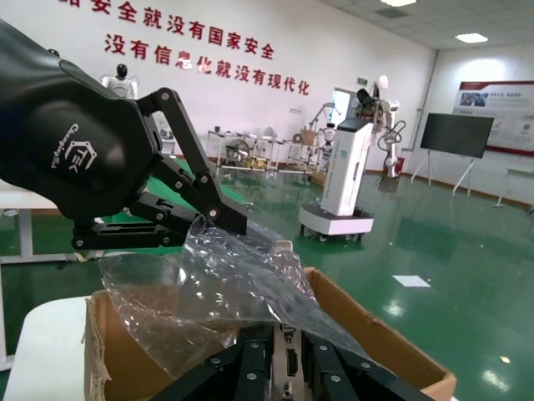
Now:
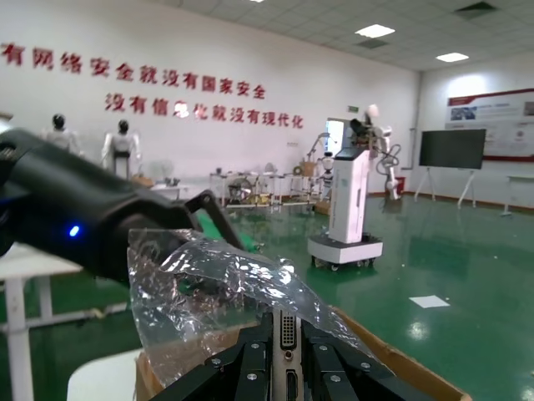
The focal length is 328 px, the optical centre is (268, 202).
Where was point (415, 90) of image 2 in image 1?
[428, 69]
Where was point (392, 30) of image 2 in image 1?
[415, 1]
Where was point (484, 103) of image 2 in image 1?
[496, 90]
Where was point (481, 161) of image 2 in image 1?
[483, 150]
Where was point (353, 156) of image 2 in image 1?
[356, 128]
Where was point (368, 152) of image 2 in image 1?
[372, 125]
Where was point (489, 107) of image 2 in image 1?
[500, 95]
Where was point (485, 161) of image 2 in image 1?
[487, 151]
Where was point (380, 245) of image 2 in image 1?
[371, 221]
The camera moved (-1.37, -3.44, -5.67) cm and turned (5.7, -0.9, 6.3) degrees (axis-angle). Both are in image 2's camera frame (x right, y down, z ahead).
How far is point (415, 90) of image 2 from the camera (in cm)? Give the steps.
Match in image 1: (428, 69)
Lens distortion: small
Without the rotation = (428, 69) rotated by (-5.7, 0.9, -6.3) degrees = (415, 88)
Parallax in y = 88 - 90 = -2 px, too small to triangulate
Depth ≈ 842.7 cm
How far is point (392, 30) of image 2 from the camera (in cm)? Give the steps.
Match in image 1: (415, 1)
Lens distortion: small
Without the rotation = (415, 1) rotated by (-5.7, 0.9, -6.3) degrees = (393, 28)
Parallax in y = 28 - 30 = -2 px, too small to triangulate
Depth ≈ 623.8 cm
